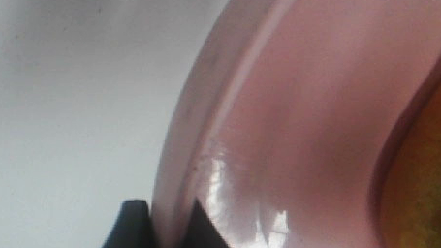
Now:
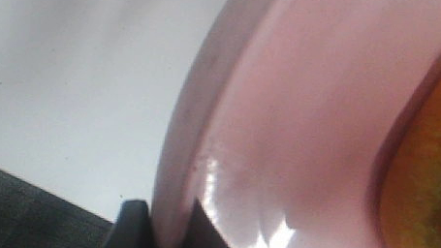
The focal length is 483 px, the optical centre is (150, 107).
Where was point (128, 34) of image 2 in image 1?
[44, 145]
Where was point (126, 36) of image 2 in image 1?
[42, 147]
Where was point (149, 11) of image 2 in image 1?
[60, 116]
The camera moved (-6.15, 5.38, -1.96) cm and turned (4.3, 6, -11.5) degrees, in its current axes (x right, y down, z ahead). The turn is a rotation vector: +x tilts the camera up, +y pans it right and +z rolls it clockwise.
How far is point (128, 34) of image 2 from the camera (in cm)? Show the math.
Match in image 1: (44, 145)
Lens distortion: small
Corrected for the turn = (44, 145) rotated by (-4.3, -6, 11.5) degrees = (-21, 155)
Disparity in x = -21 − 128 = -149 px
Pixels from centre = -21 − 150 = -171 px
Depth = (focal length × move right − pixels from centre × move ahead) / disparity = (483 × (-6.15) − (-171) × (-1.96)) / (-149) = (-2970.45 − 335.16) / (-149) = -3305.61 / (-149) = 22.2 cm
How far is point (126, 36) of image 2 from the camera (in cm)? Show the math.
Match in image 1: (42, 147)
Lens distortion: small
Corrected for the turn = (42, 147) rotated by (-4.3, -6, 11.5) degrees = (-23, 157)
Disparity in x = -23 − 126 = -149 px
Pixels from centre = -23 − 150 = -173 px
Depth = (focal length × move right − pixels from centre × move ahead) / disparity = (483 × (-6.15) − (-173) × (-1.96)) / (-149) = (-2970.45 − 339.08) / (-149) = -3309.53 / (-149) = 22.2 cm
